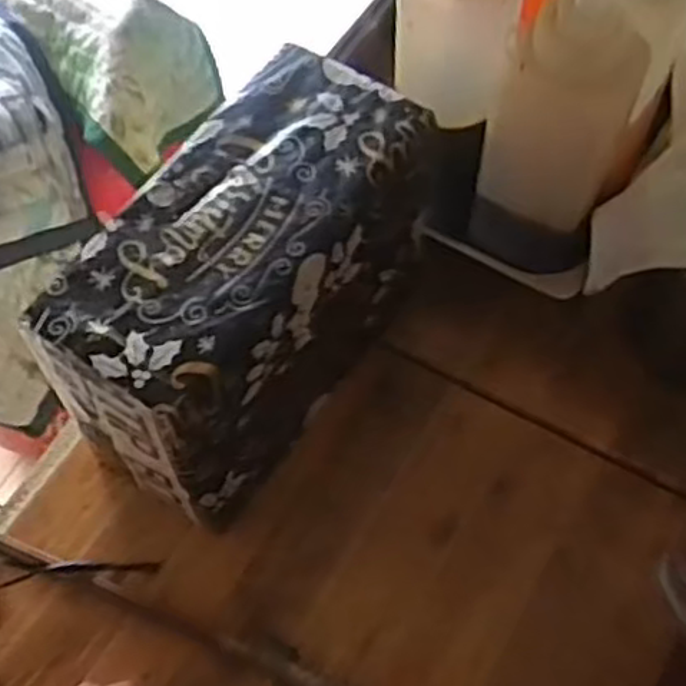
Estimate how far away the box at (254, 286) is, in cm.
53.1
